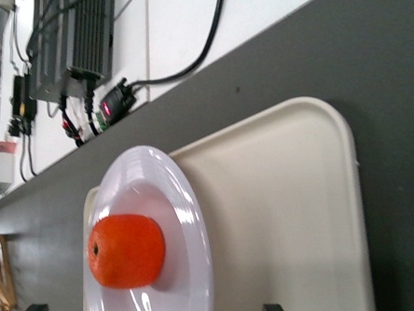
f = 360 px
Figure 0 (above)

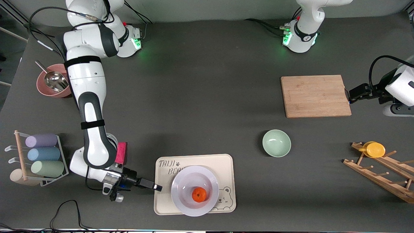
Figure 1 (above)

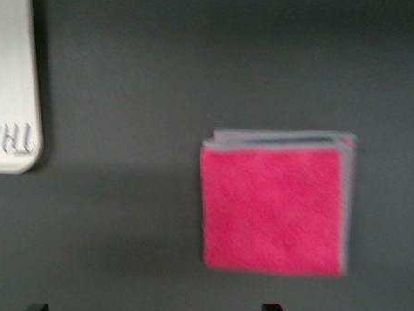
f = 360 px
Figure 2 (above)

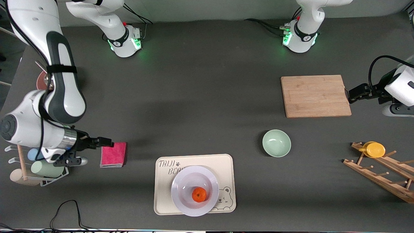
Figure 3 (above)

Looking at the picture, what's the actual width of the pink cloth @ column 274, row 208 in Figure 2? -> approx. 12.4 centimetres
